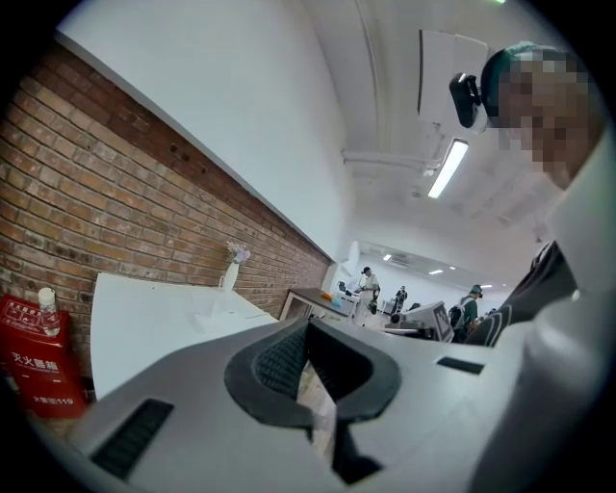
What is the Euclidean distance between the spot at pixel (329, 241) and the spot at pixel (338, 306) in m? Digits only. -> 1.08
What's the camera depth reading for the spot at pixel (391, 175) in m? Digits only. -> 2.38
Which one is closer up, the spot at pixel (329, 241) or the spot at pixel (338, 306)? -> spot at pixel (338, 306)
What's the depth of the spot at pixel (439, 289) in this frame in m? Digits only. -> 4.74
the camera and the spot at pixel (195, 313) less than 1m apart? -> Yes
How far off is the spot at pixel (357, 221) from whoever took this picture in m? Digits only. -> 3.51
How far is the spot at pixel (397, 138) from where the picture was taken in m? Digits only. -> 1.69
